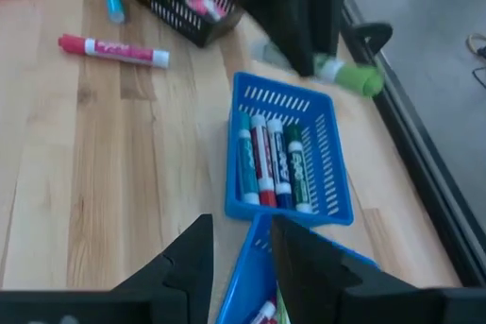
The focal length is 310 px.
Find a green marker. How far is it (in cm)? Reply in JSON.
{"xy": [296, 161], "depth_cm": 33.2}
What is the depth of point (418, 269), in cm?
33.3
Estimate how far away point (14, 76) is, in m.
0.310
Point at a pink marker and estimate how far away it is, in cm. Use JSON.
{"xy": [77, 45], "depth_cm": 33.7}
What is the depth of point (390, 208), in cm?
36.3
